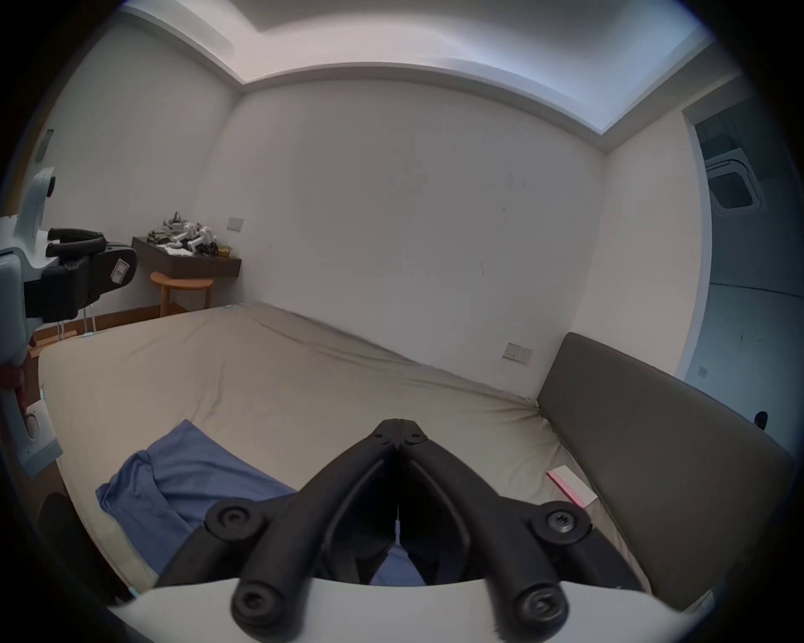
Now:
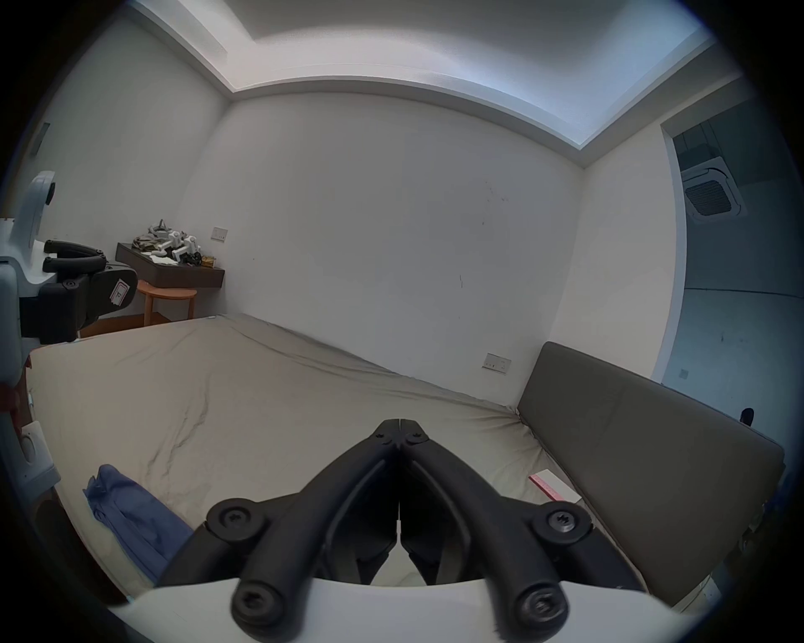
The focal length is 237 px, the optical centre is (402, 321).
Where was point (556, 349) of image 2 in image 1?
[578, 340]
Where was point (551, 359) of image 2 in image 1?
[573, 350]
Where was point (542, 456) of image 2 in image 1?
[560, 451]
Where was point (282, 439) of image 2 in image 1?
[296, 429]
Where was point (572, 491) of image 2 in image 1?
[588, 489]
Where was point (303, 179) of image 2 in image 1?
[318, 167]
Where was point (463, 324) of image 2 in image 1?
[483, 313]
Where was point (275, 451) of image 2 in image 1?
[288, 441]
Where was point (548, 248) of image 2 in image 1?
[571, 235]
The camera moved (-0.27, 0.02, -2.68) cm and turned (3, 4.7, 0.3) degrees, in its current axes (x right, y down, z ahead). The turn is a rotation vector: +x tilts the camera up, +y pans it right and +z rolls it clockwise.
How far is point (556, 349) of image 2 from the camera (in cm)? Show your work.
Same point in image 1: (578, 340)
Lens distortion: too large to triangulate
Estimated depth ≈ 117.2 cm
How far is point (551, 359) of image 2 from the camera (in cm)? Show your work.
Same point in image 1: (573, 350)
Lens distortion: too large to triangulate
Estimated depth ≈ 118.9 cm
